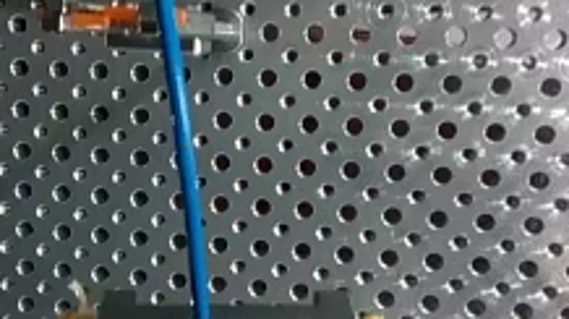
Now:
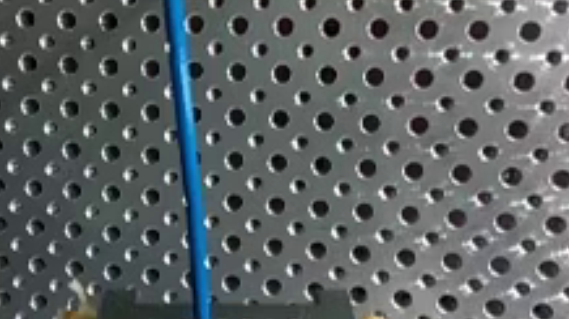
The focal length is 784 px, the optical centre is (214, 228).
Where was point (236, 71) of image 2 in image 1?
[220, 163]
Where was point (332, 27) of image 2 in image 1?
[311, 124]
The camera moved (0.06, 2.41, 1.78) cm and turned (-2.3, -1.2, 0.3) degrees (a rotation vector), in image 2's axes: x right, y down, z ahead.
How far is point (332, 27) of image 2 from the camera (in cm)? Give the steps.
In image 1: (311, 124)
Lens distortion: small
Without the rotation = (311, 124) rotated by (2.3, 1.2, -0.3) degrees = (328, 91)
Disparity in y = 91 - 27 = 64 px
Pixels from centre = 91 - 228 = -137 px
Depth = (focal length * move down - pixels from centre * move ahead) / disparity = (784 * 2.41 - (-137) * 1.78) / 64 = (1889.44 - (-243.86)) / 64 = 2133.3 / 64 = 33.3 cm
